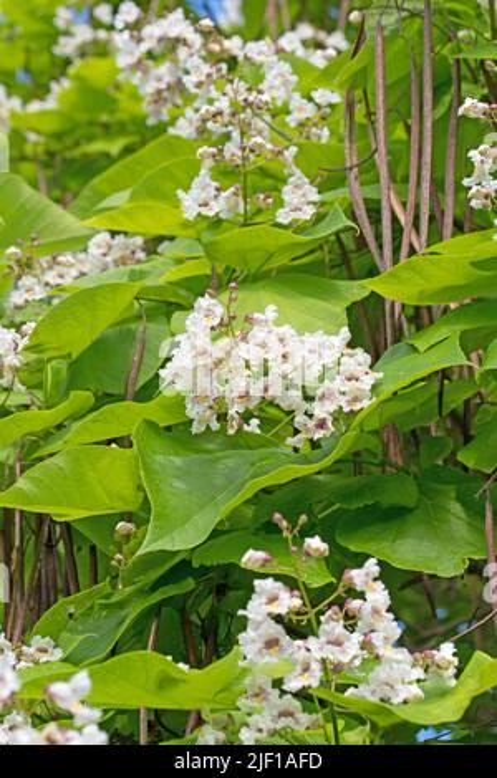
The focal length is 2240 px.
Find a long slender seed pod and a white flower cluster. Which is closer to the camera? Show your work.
Long slender seed pod: pixel (451, 154), depth ≈ 259.4 cm
White flower cluster: pixel (216, 95), depth ≈ 287.0 cm
Compare the depths: 259.4 < 287.0
Answer: long slender seed pod
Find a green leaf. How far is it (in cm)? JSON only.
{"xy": [148, 682], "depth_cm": 210.9}
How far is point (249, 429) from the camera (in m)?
2.388
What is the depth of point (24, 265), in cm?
283.0
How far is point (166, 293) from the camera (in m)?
2.715
